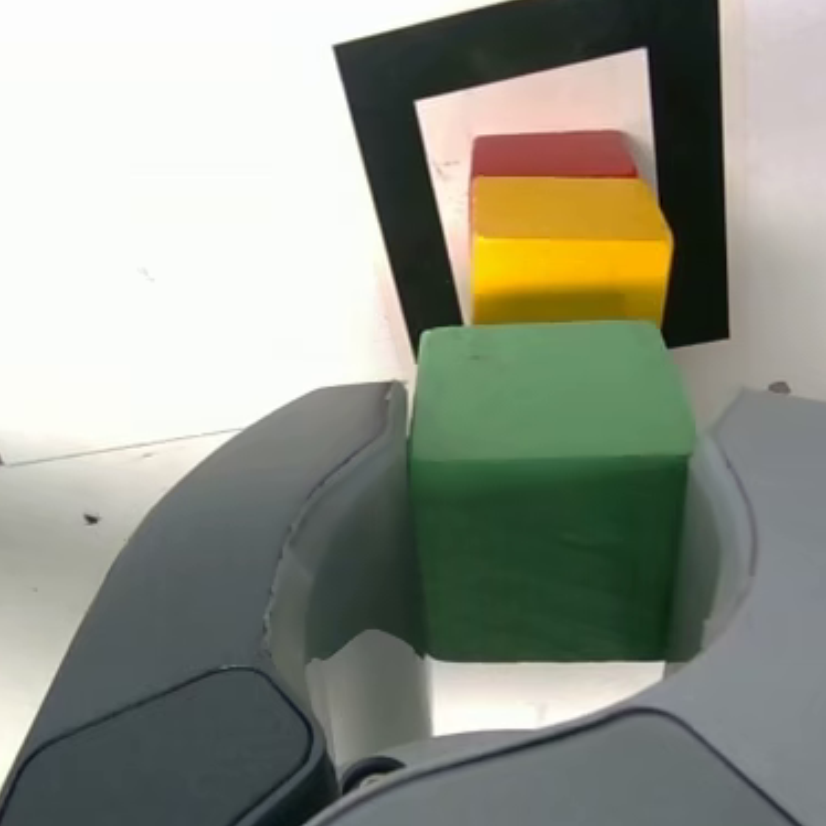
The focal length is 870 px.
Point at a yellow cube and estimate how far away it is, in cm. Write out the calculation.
Position in the image: (568, 250)
Endpoints: (473, 250), (670, 250)
Span in pixels = 670 - 473 = 197 px
True span ~ 3.8 cm
Depth = focal length * true span / span in pixels = 870 * 3.8 / 197 = 16.8 cm
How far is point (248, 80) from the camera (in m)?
0.233
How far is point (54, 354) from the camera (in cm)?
28.9
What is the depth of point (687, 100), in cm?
22.6
